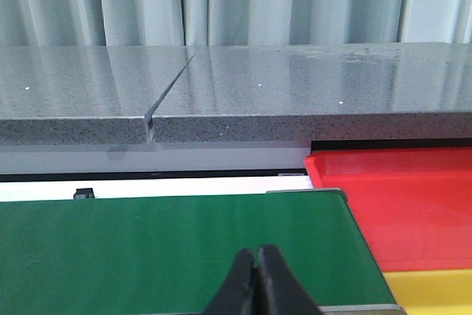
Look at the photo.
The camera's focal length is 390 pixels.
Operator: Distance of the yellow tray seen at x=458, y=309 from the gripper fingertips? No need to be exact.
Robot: 29 centimetres.
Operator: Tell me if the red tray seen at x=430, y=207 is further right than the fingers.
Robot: Yes.
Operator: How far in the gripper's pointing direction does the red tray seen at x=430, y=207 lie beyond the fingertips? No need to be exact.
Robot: 34 centimetres.
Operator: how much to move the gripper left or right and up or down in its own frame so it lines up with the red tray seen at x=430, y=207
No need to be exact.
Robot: Right by 21 centimetres / down by 14 centimetres.
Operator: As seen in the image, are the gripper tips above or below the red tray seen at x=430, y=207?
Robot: Below.
